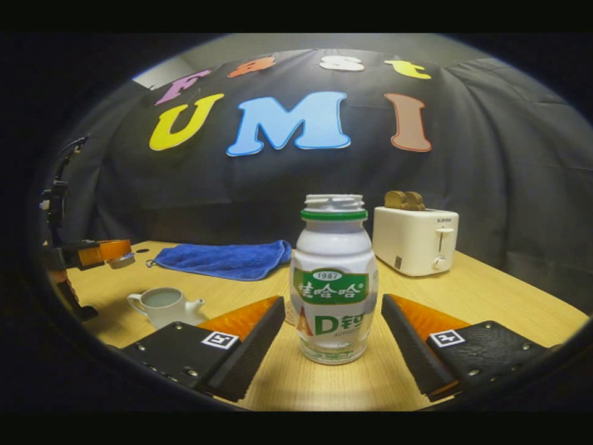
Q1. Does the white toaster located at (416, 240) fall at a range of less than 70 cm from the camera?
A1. yes

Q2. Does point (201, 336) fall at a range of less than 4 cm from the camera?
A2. no

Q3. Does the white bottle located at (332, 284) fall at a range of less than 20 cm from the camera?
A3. yes

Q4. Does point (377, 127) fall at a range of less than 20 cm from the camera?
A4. no

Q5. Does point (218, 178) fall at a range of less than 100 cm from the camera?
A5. yes

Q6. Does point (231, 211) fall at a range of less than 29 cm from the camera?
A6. no

